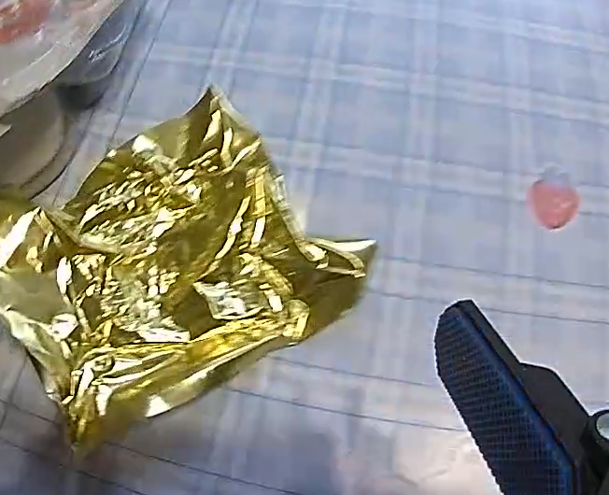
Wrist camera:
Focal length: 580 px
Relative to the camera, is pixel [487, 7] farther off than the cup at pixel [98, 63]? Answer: yes
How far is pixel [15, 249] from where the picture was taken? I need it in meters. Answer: 0.205 m
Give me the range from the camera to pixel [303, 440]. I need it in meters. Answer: 0.213 m
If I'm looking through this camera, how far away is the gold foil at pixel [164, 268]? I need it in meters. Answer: 0.220 m
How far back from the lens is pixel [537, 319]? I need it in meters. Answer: 0.228 m
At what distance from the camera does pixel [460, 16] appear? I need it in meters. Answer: 0.291 m
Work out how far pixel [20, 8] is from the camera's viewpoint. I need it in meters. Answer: 0.260 m
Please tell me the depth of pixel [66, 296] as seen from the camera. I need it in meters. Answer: 0.207 m
